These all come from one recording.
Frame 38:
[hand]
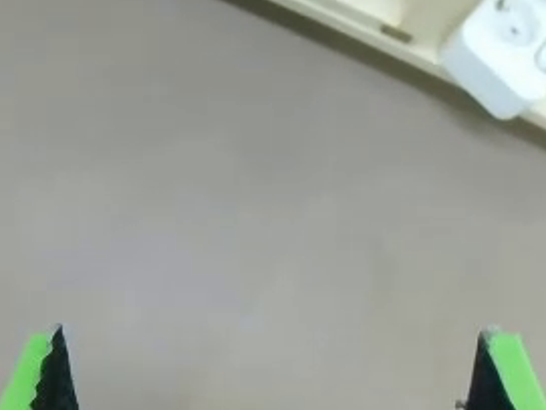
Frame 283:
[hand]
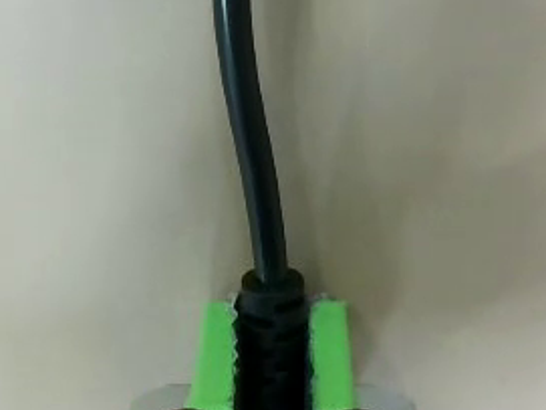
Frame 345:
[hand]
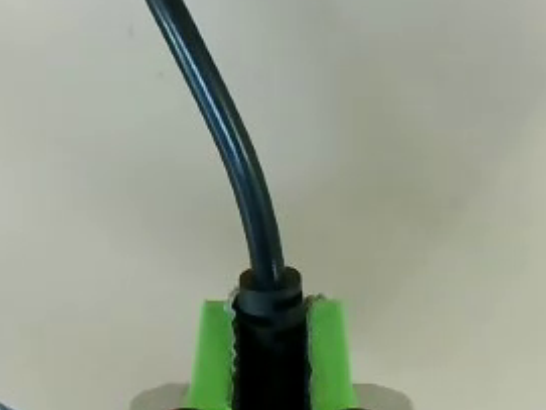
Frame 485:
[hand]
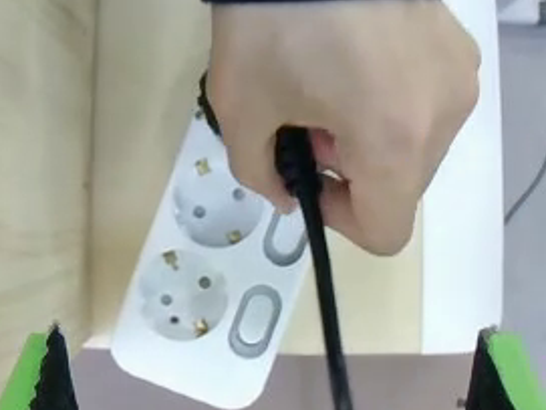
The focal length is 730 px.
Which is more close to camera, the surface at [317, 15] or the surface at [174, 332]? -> the surface at [317, 15]
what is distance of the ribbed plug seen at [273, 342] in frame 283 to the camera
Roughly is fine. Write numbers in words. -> five inches
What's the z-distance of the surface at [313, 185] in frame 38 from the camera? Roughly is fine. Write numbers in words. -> twenty inches
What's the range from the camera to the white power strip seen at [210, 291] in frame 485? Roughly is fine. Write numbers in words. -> twelve inches
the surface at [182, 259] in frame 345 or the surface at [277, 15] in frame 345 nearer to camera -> the surface at [277, 15] in frame 345
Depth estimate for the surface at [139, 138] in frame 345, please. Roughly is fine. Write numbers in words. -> ten inches
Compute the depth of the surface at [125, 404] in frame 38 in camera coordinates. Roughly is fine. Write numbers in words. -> eighteen inches
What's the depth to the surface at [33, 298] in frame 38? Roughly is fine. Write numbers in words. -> eighteen inches
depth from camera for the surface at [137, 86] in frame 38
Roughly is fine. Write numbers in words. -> nineteen inches
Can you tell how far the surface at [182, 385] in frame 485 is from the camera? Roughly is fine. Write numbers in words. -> twelve inches
